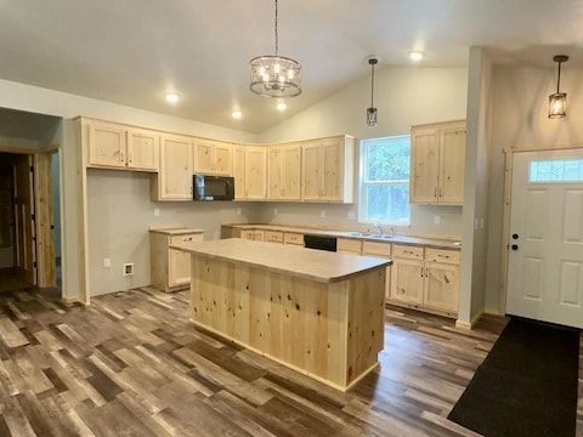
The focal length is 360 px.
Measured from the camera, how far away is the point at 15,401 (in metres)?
2.69

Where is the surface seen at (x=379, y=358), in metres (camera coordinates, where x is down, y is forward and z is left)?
(1.26, 3.17, -0.80)

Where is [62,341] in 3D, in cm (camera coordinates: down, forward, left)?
(120, 368, 221)

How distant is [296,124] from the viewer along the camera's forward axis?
6.32m

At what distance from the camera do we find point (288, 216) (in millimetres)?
6650

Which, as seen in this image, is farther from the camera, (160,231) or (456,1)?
(160,231)

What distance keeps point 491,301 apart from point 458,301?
2.15ft

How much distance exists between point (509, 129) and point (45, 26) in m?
4.98

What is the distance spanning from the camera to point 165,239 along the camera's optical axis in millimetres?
5431

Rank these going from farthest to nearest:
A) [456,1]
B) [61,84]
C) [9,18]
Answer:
[61,84], [9,18], [456,1]

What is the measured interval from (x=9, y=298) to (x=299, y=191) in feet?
14.2

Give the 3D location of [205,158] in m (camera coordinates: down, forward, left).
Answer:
(-0.97, 5.94, 1.36)

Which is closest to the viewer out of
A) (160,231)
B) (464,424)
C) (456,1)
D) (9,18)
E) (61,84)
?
(464,424)

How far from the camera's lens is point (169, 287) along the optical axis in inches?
212

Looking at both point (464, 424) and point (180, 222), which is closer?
point (464, 424)

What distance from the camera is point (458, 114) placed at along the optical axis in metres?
4.46

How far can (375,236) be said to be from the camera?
5.00 meters

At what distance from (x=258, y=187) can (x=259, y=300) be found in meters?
3.52

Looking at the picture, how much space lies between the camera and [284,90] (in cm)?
309

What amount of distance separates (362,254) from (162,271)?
9.71 ft

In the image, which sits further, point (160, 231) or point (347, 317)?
point (160, 231)

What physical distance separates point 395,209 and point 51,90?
476 cm

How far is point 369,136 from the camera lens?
539cm
